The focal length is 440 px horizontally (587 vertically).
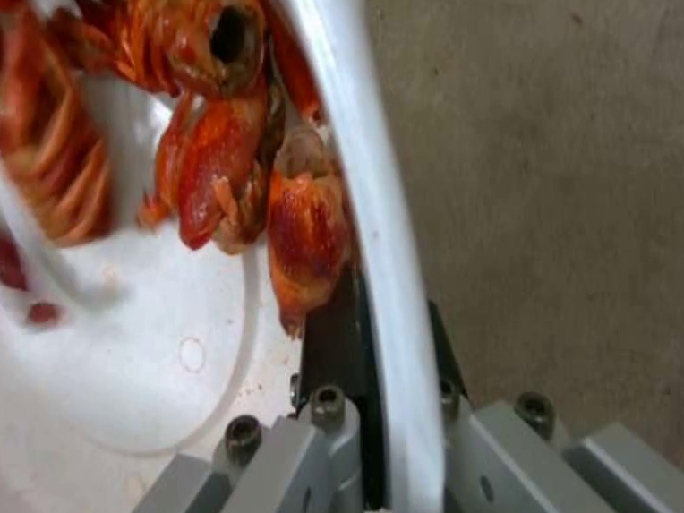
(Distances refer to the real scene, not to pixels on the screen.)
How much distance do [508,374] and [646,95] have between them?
0.394m

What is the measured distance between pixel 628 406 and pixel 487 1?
0.534 metres

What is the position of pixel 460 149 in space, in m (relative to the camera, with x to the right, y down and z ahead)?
(0.197, -0.132, 0.745)

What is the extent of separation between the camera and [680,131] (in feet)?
2.009

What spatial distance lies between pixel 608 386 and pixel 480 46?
462 mm

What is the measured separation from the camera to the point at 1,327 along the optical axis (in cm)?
18.8

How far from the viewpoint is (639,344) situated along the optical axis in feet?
2.295

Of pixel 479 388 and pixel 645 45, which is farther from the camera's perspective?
pixel 479 388

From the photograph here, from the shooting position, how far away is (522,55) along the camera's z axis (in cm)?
67.0

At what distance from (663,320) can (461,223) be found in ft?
1.042

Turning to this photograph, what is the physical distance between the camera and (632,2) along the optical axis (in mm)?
601

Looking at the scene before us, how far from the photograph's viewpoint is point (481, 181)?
0.745 metres

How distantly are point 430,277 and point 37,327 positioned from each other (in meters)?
0.700

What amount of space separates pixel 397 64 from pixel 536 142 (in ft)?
0.783

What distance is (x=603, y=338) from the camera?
71.6cm

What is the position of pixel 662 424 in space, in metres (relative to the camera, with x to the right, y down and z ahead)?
(0.517, 0.204, 0.725)

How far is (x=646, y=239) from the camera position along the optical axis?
25.94 inches

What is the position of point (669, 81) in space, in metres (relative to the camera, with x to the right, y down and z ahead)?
(0.438, -0.175, 0.604)

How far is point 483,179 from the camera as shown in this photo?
74.2 centimetres
